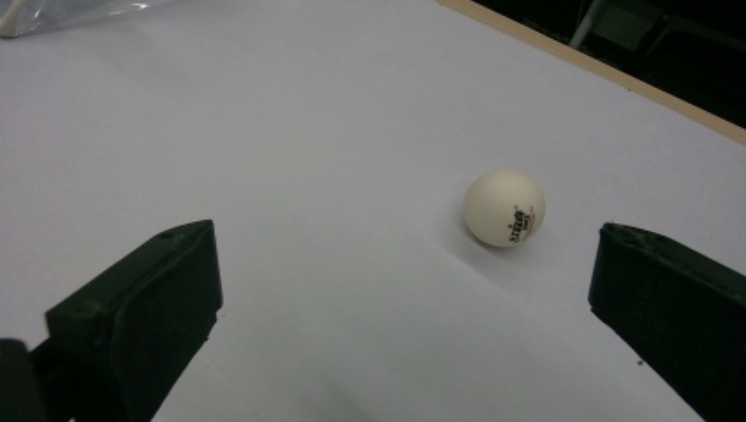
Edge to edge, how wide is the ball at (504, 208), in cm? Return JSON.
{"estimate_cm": 3.8}

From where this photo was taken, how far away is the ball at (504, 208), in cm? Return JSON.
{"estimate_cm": 18.0}

